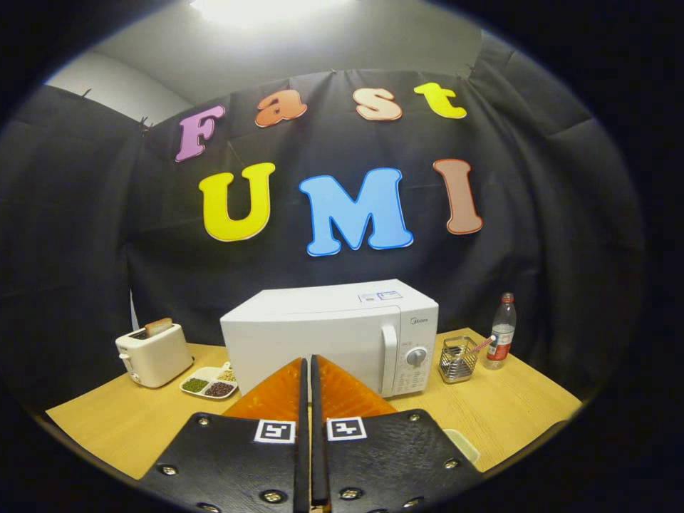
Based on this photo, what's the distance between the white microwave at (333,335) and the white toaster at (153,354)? 46.8 cm.
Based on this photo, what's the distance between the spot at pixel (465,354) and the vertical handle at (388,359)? 19.7 cm.
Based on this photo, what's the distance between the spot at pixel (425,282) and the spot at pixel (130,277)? 120.7 cm.
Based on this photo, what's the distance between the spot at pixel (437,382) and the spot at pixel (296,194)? 75.5 cm.
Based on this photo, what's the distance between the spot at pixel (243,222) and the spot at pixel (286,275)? 26.3 cm.
